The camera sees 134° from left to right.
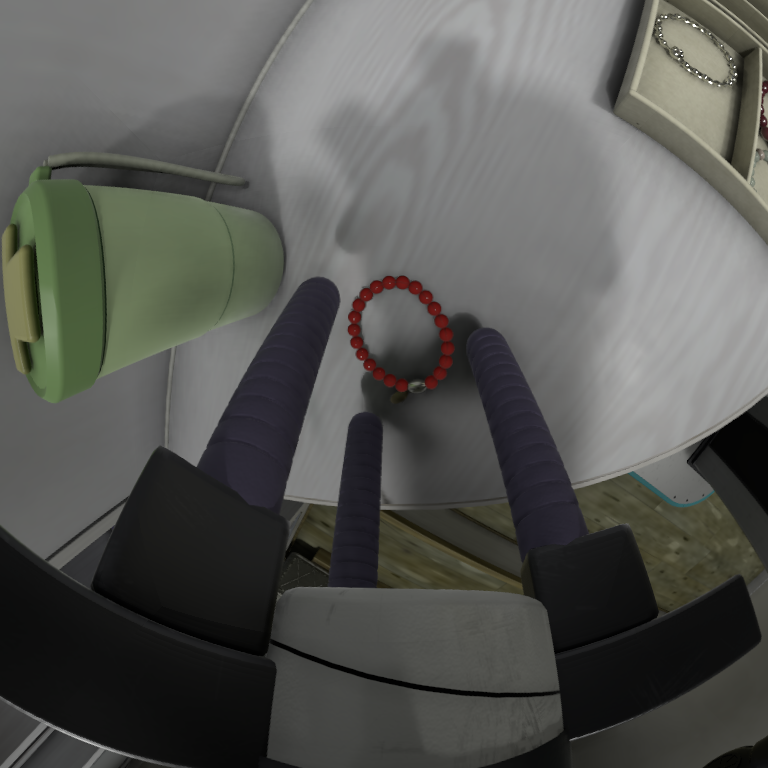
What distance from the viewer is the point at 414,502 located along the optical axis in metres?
0.193

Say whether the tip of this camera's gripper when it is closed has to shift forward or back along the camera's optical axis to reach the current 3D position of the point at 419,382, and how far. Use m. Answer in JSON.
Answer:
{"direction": "forward", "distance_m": 0.021}

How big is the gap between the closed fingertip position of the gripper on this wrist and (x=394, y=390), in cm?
3.6

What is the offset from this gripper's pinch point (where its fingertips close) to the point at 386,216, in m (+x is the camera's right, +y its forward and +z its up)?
(-0.002, 0.003, 0.067)

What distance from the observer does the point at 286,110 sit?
0.442 feet

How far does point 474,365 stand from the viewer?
115 millimetres

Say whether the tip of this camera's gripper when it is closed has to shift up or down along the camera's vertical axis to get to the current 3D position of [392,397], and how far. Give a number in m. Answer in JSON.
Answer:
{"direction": "down", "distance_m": 0.020}

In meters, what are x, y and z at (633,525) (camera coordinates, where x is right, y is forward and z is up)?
(0.934, 0.902, -0.530)

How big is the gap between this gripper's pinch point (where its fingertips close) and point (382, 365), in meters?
0.030

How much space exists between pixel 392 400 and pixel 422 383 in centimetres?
1.9

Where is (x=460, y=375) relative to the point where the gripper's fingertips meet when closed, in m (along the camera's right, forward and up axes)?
(0.035, 0.018, -0.009)

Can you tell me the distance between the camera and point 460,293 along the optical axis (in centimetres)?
14.6

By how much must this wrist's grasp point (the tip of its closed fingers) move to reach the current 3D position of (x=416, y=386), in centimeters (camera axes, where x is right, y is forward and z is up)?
(1.3, 2.0, -1.4)

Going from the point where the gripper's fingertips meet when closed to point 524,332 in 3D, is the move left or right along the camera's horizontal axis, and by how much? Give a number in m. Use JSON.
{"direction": "right", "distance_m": 0.062}

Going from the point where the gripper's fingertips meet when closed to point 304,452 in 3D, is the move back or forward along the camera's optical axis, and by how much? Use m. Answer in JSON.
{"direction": "forward", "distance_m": 0.066}

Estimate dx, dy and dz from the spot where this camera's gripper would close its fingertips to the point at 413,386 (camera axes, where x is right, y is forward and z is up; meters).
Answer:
(0.012, 0.021, -0.014)

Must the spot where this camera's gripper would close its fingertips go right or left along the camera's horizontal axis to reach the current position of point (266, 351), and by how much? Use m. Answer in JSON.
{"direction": "left", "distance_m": 0.030}

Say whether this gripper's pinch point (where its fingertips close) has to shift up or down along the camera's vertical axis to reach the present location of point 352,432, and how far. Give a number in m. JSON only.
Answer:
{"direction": "down", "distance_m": 0.035}
